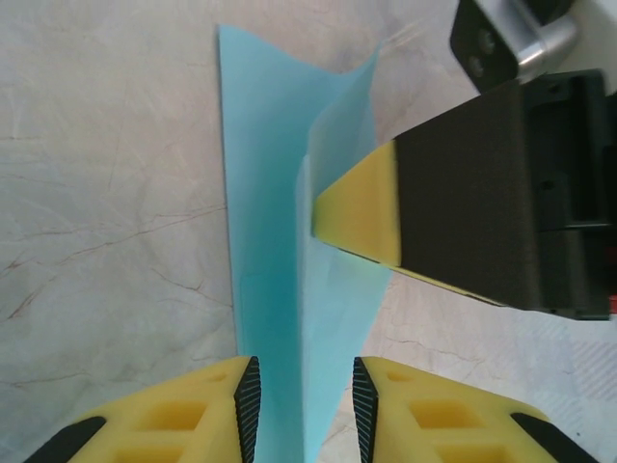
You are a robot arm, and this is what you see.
Need depth of the paper at pixel (270,193) from the camera. Give it in cm. Roughly is fine.
=> 15 cm
How far away from the viewer does pixel (427,188) sit in cm? Roughly is fine.
=> 10 cm
Find the depth of pixel (173,315). Give it in cm. Roughly is fine.
=> 12 cm
Let me know the depth of pixel (239,327). Give it in cm. Roughly is fine.
=> 13 cm
